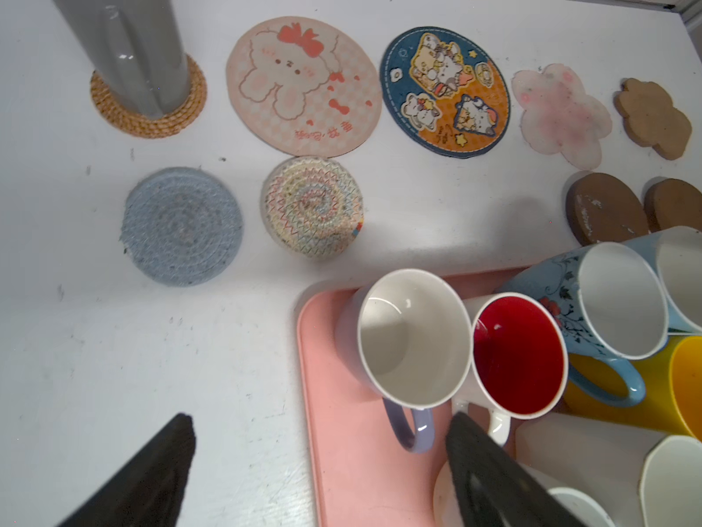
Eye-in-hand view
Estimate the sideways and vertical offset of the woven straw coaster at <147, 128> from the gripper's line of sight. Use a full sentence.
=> Before approaching the woven straw coaster at <147, 128>, the arm must first move 0.169 m left and 0.062 m up.
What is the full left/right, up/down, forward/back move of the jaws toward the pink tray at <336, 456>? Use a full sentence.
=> The gripper-frame move from the fingertips to the pink tray at <336, 456> is 0.016 m right, 0.171 m down and 0.094 m forward.
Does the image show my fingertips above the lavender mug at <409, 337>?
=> No.
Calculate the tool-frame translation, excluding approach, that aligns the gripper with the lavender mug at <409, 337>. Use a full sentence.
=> To center the lavender mug at <409, 337> on the tool axis, the gripper moves 0.087 m right and 0.104 m down.
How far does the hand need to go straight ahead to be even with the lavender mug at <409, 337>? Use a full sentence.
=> Depth-wise, along the approach, the lavender mug at <409, 337> lies in front of the fingers by 0.158 m.
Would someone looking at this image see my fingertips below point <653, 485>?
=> No.
